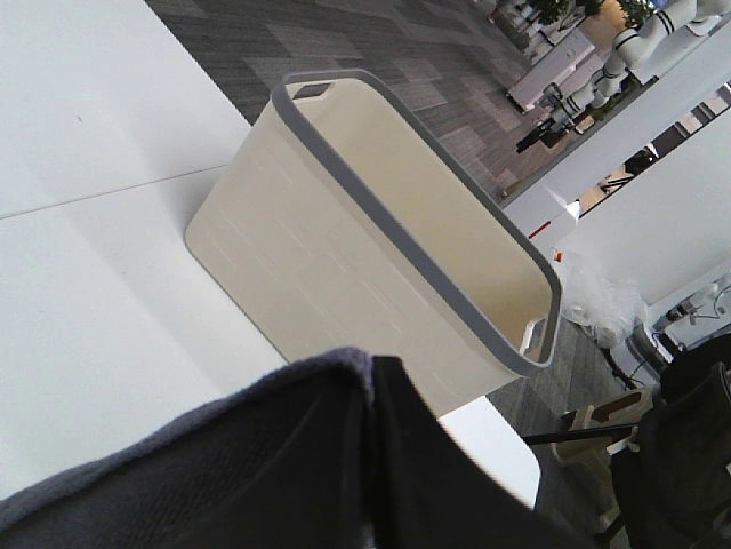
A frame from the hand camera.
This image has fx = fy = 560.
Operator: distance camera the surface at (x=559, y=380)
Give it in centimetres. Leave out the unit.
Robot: 279.2
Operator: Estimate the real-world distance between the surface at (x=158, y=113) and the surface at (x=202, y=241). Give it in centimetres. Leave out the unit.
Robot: 23.0
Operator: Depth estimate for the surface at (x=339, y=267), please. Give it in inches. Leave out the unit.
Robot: 20.4
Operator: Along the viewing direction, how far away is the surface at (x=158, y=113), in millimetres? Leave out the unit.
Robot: 713
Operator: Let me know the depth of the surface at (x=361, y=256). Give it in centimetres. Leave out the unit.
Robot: 50.5
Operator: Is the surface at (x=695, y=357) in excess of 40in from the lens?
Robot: Yes.
